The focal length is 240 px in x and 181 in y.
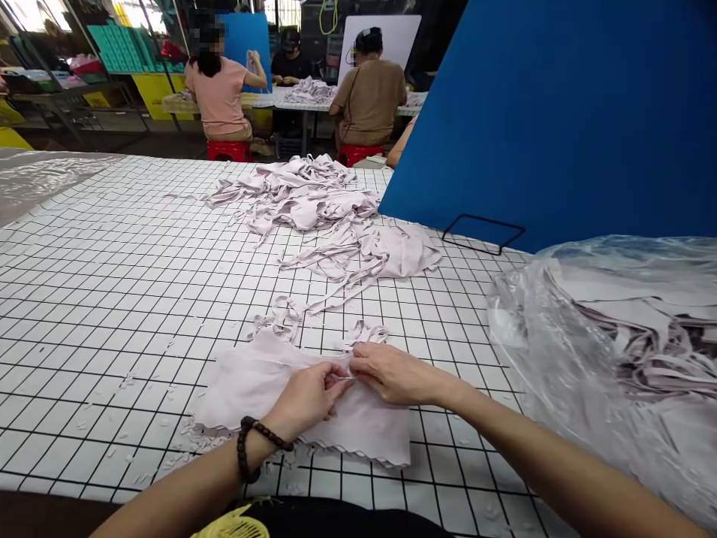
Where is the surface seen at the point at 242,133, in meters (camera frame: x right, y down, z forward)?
(-0.898, -1.418, 1.687)

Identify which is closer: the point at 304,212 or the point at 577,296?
the point at 577,296

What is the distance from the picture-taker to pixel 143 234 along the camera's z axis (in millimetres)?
539

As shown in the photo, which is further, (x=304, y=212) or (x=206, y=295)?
(x=304, y=212)

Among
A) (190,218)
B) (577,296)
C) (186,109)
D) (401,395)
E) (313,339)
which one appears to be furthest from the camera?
(186,109)

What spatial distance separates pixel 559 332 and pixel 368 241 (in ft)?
1.323

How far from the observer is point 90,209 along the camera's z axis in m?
0.550

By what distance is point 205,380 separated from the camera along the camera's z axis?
325 mm

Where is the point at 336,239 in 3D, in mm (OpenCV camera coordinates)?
(-59, -104, 623)

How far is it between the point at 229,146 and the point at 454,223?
1998mm

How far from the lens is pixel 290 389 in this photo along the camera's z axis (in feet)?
0.994

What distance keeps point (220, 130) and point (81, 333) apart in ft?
6.755

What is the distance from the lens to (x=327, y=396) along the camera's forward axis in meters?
0.312

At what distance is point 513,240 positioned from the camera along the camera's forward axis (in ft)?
2.449

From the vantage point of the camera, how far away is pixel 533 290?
0.490 metres

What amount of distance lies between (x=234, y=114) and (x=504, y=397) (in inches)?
92.78

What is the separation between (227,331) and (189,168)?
905mm

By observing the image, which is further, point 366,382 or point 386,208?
point 386,208

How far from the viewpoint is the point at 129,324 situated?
14.07 inches

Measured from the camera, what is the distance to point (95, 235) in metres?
0.493

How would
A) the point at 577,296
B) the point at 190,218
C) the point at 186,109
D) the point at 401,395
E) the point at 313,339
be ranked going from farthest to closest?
the point at 186,109 → the point at 190,218 → the point at 577,296 → the point at 313,339 → the point at 401,395

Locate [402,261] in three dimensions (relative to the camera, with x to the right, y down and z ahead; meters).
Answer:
(0.095, -0.025, 0.590)

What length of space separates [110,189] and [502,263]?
4.099 ft
